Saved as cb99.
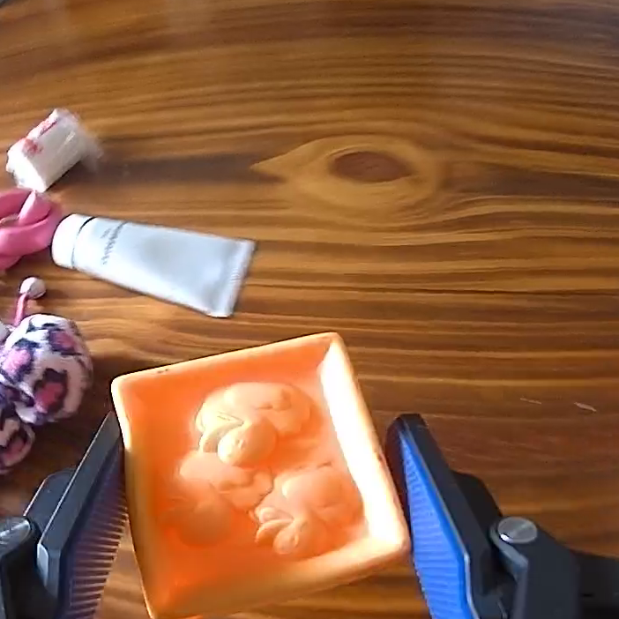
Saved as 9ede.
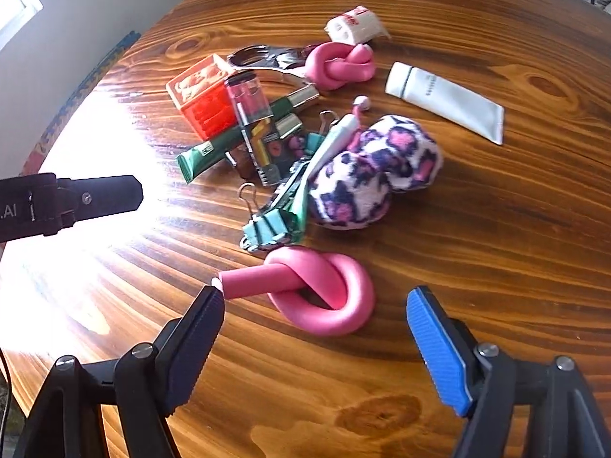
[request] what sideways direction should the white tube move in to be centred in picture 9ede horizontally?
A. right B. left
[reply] B
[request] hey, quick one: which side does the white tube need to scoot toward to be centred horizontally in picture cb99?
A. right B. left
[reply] A
